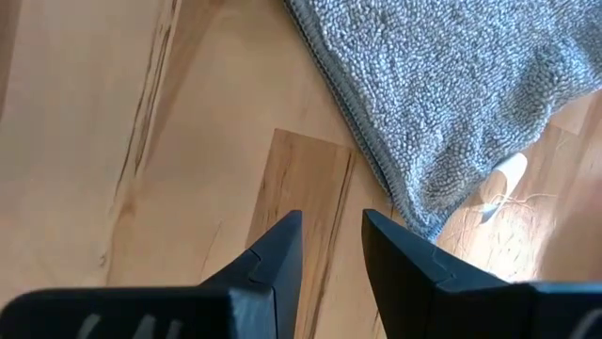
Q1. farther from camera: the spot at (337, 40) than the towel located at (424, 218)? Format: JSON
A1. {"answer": false}

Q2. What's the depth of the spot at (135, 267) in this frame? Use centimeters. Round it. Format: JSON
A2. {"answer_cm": 12}

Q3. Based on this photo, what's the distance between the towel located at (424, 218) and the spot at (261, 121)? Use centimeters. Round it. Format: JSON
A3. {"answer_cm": 9}

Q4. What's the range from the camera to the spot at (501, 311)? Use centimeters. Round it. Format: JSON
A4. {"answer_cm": 4}

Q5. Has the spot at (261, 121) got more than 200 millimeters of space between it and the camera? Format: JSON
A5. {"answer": false}

